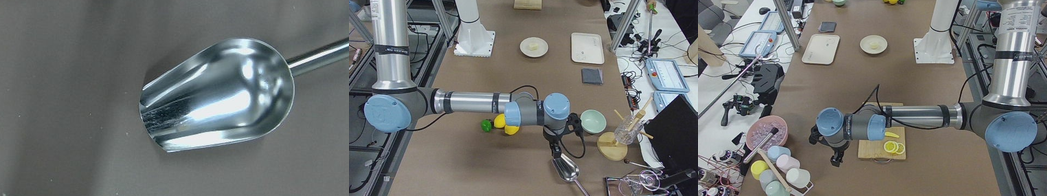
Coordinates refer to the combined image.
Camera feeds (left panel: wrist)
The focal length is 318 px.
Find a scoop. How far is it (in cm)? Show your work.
Pixel: (218, 93)
Edge pixels: (241, 39), (257, 138)
Apparent size = √((257 - 241)² + (138 - 39)²) = 100 px
Physical size ≈ 9.9 cm
Distance from the camera = focal length × physical size / apparent size = 318 × 9.9 / 100 = 31.5 cm
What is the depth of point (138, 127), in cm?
33.5
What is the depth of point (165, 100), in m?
0.33
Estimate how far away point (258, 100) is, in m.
0.31
